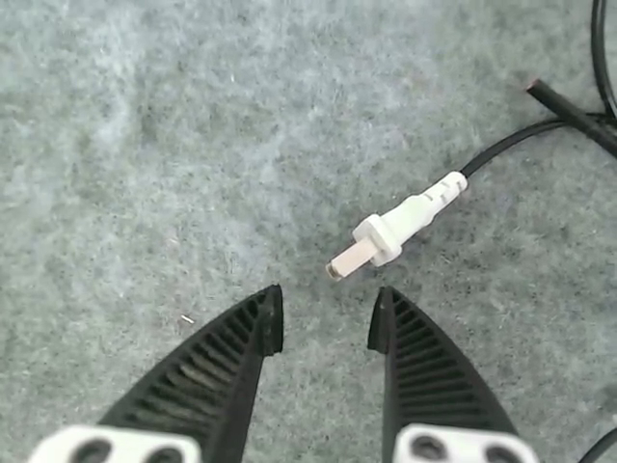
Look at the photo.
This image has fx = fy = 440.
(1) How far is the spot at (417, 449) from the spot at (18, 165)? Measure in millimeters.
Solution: ~142 mm.
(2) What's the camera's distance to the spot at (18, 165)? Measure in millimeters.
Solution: ~142 mm.
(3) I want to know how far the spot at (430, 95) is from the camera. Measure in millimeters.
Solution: ~147 mm.
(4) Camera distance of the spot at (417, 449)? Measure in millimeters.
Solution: ~73 mm.
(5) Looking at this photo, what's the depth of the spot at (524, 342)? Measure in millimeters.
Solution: ~153 mm.
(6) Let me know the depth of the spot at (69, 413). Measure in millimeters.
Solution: ~146 mm.
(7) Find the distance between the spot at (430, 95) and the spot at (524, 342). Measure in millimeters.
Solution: ~91 mm.
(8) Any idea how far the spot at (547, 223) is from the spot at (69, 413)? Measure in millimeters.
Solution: ~174 mm.
